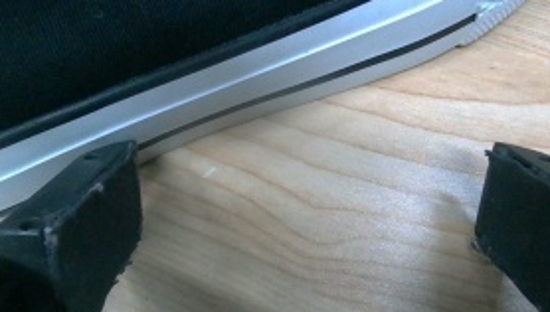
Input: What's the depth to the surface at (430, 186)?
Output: Its depth is about 0.106 meters.
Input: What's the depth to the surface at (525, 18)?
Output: Its depth is about 0.132 meters.
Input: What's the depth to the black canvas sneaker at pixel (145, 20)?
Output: Its depth is about 0.076 meters.
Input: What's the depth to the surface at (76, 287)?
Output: Its depth is about 0.064 meters.
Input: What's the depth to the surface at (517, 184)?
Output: Its depth is about 0.078 meters.
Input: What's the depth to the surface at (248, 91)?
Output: Its depth is about 0.099 meters.
